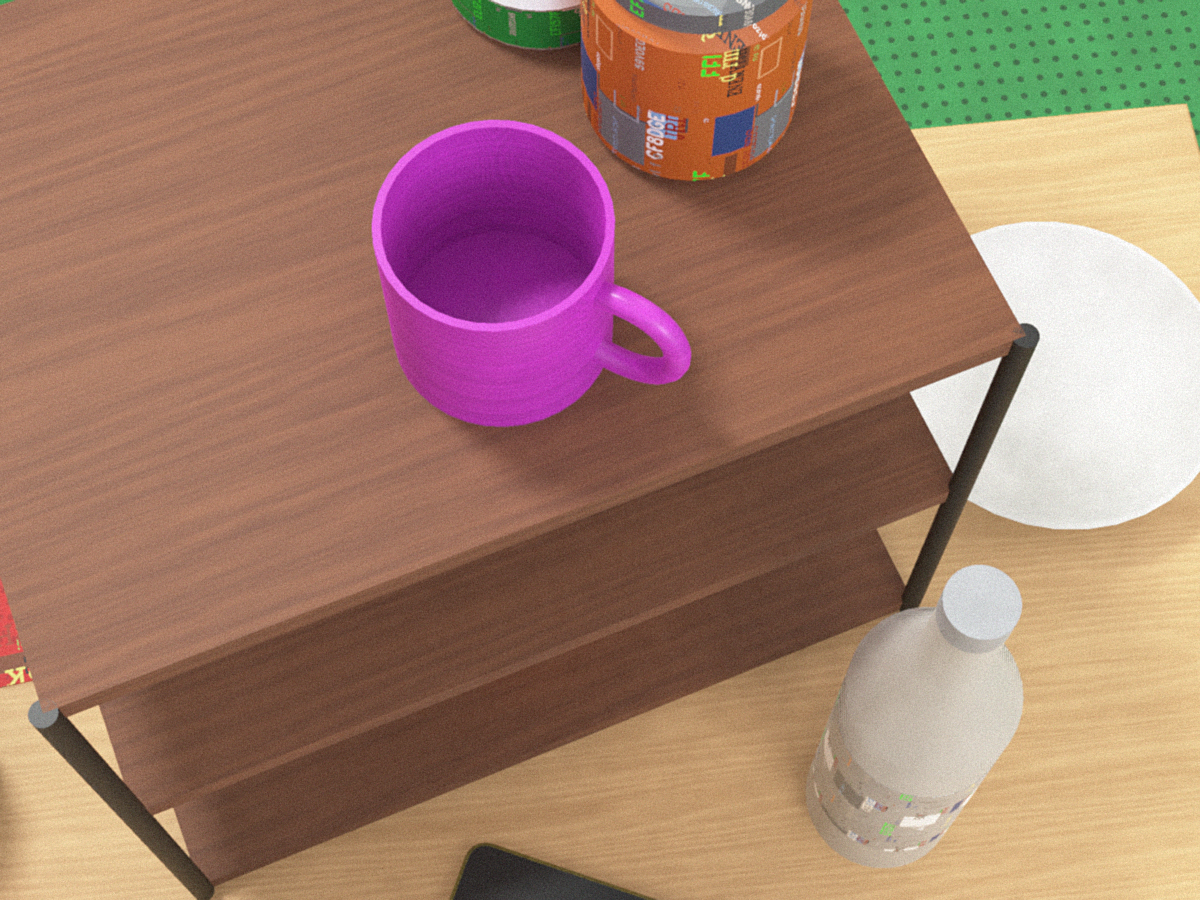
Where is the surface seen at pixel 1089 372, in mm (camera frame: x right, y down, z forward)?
(275, -44, 1123)

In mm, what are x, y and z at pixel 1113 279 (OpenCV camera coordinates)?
(290, -96, 1130)

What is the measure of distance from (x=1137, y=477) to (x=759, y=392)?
0.40 meters

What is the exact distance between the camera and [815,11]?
2.752ft

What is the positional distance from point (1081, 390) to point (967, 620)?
40.1 centimetres

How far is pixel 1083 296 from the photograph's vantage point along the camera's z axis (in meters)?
1.14

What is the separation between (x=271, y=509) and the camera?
748 mm

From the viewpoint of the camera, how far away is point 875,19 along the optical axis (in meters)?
2.23

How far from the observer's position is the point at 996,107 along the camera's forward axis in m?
2.19

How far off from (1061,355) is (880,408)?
0.23 m

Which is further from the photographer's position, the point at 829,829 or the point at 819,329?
the point at 829,829

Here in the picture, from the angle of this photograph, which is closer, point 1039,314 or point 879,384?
point 879,384

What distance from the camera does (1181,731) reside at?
3.431 ft

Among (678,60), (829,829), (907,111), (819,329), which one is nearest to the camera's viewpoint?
(678,60)

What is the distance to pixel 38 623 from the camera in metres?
0.73

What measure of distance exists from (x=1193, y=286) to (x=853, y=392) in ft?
1.51

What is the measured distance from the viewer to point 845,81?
0.82 m
